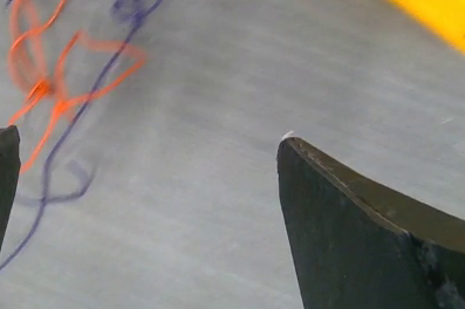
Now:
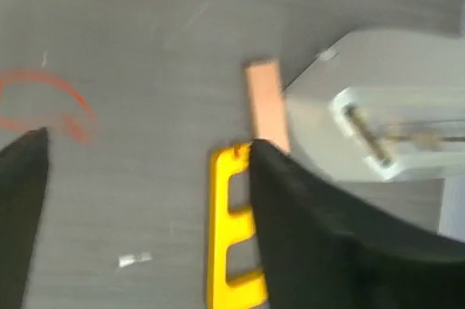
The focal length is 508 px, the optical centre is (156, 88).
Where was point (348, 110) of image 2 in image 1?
out of view
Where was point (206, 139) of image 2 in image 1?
out of view
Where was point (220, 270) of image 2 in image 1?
out of view
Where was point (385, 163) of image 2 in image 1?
out of view
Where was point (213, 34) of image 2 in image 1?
out of view
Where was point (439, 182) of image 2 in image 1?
out of view
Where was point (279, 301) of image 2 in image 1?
on the gripper
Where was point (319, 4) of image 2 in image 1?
out of view
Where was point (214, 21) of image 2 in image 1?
out of view
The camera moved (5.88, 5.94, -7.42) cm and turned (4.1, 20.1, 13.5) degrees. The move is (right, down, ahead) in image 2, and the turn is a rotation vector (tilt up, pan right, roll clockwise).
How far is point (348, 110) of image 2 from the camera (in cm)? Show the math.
Same point in image 1: out of view, so can't triangulate
Depth by eye ~ 35.9 cm
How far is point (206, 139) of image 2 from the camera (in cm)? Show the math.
Same point in image 1: out of view, so can't triangulate
Depth by eye ~ 40.0 cm
